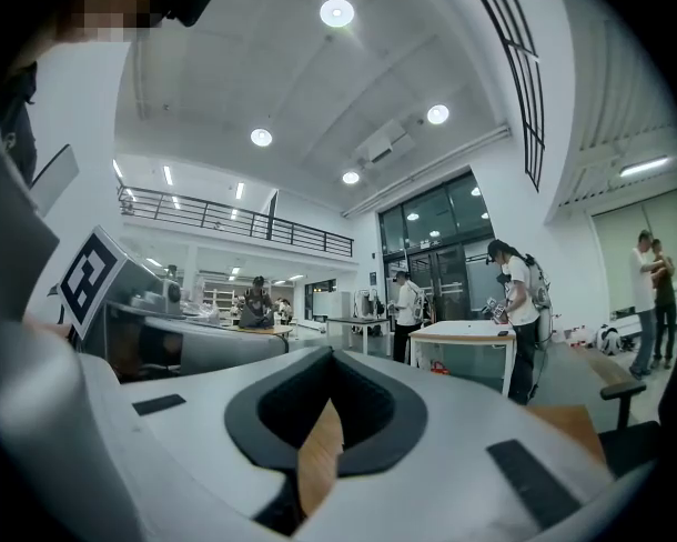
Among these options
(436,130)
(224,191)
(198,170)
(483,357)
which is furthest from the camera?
(224,191)

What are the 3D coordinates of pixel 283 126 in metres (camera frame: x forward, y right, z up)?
(3.531, -1.469, 3.891)

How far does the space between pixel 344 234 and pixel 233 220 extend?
3.755m

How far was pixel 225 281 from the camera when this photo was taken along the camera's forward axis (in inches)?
237.73

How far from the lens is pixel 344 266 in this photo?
18.822ft

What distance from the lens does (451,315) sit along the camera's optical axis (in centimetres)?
385.8

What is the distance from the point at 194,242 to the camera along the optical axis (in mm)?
3075

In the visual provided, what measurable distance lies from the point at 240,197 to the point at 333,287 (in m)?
5.214

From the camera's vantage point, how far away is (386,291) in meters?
5.400

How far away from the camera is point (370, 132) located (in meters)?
3.816

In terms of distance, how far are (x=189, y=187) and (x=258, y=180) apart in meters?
3.291

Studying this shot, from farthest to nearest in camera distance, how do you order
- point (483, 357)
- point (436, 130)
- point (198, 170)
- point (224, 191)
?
point (224, 191)
point (198, 170)
point (436, 130)
point (483, 357)

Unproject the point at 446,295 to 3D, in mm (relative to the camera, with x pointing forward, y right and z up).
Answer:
(4012, 2878, -673)

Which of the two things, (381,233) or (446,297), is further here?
(381,233)

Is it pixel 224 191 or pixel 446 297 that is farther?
pixel 224 191

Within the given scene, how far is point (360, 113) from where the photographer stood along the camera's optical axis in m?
3.307

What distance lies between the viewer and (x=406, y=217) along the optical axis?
5114mm

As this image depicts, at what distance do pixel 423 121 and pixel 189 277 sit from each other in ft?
22.013

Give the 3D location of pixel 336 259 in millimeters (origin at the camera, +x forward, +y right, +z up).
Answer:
(5525, -57, 386)

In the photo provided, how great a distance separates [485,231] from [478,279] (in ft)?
3.884

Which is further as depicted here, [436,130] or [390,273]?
[390,273]

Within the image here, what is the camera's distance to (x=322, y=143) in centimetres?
416.7

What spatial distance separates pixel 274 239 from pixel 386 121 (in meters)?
4.516
